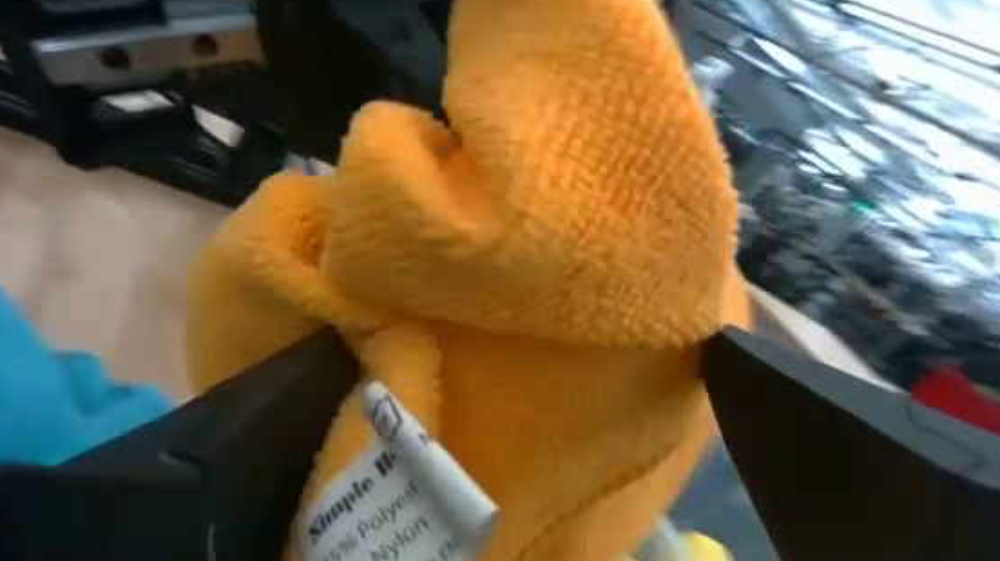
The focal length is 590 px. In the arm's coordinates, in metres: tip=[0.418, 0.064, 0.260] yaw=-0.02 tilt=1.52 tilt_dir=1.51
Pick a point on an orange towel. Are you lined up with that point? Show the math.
Orange towel: pixel (506, 248)
Going straight down, the gripper lands at: (537, 342)
Error right in the picture: about -0.020 m
Error up in the picture: about -0.015 m, after correcting for the viewing angle (in raw pixels, the point is above the landing spot)
Picture right, in the arm's axes = (cos(yaw), sin(yaw)) = (cos(-0.02), sin(-0.02)) = (1.000, -0.020)
Picture up, in the arm's axes = (-sin(yaw), cos(yaw)) = (0.020, 1.000)
Move = error right * picture right + error up * picture up = -0.020 * (1.000, -0.020) + (-0.015) * (0.020, 1.000) = (-0.020, -0.015) m
Goal = tip + move = (0.418, 0.064) + (-0.020, -0.015) = (0.398, 0.049) m
Length of the move = sqrt((-0.020)^2 + (-0.015)^2) = 0.025 m
Lined up (within 0.02 m)? 0.025 >= 0.02, so no
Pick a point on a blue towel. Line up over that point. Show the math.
Blue towel: pixel (8, 400)
Going straight down, the gripper lands at: (537, 342)
Error right in the picture: about -0.128 m
Error up in the picture: about 0.112 m, after correcting for the viewing angle (in raw pixels, the point is below the landing spot)
Picture right, in the arm's axes = (cos(yaw), sin(yaw)) = (cos(-0.02), sin(-0.02)) = (1.000, -0.020)
Picture up, in the arm's axes = (-sin(yaw), cos(yaw)) = (0.020, 1.000)
Move = error right * picture right + error up * picture up = -0.128 * (1.000, -0.020) + 0.112 * (0.020, 1.000) = (-0.126, 0.115) m
Goal = tip + move = (0.418, 0.064) + (-0.126, 0.115) = (0.292, 0.179) m
Length of the move = sqrt((-0.126)^2 + 0.115^2) = 0.171 m
Lined up before the move (within 0.02 m)? 0.171 >= 0.02, so no
